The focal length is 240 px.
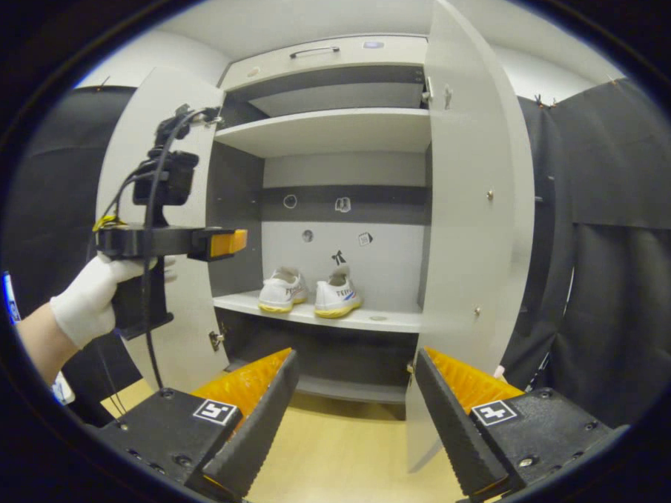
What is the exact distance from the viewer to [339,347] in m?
0.568

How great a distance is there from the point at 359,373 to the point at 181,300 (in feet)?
1.335

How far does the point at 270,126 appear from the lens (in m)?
0.375

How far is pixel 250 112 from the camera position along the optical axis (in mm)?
478

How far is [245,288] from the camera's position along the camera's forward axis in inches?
22.31

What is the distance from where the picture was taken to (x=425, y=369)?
118mm

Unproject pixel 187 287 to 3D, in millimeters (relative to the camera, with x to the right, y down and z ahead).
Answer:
(-281, 73, 380)

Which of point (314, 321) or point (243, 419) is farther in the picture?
point (314, 321)

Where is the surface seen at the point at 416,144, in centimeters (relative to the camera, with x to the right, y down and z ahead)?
(17.5, -27.6, 46.2)

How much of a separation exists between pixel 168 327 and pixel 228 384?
345 mm

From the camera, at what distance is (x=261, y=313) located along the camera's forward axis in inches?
16.36

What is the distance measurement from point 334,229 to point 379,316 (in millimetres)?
281

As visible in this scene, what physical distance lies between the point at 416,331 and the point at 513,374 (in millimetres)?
903

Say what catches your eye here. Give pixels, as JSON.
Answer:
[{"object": "wooden floor", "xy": [338, 456]}]

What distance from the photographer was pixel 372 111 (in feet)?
1.074

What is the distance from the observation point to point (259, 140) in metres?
0.446

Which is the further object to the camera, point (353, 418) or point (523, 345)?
point (523, 345)
